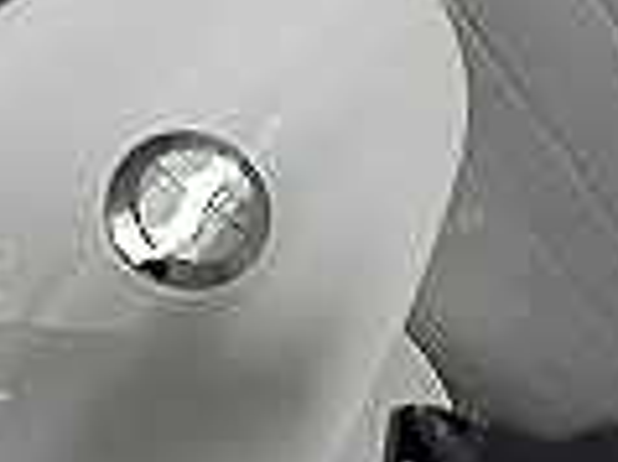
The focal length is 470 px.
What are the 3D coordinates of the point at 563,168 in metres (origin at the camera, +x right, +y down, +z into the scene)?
(0.220, -0.054, 0.390)

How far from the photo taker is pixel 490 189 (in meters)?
0.448

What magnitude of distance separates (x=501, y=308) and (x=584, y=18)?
0.351 m

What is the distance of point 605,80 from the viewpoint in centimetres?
32.5

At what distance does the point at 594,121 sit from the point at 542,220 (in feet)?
0.389

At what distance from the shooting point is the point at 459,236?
0.507 metres

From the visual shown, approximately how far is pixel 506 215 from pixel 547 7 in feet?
0.673

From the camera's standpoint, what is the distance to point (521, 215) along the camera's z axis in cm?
45.0

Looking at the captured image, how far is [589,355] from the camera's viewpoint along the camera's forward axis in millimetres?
543

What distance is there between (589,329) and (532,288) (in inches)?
3.24

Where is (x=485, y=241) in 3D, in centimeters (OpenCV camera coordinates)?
(19.5, 1.1, 50.3)

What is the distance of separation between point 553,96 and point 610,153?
0.066m

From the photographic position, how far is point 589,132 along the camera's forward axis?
1.168ft

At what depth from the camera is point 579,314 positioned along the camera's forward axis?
1.657 ft

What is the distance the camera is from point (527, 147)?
39.6 cm

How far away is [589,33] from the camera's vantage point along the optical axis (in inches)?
12.24

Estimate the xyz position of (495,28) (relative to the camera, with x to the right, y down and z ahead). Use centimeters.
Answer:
(13.5, -14.7, 33.1)
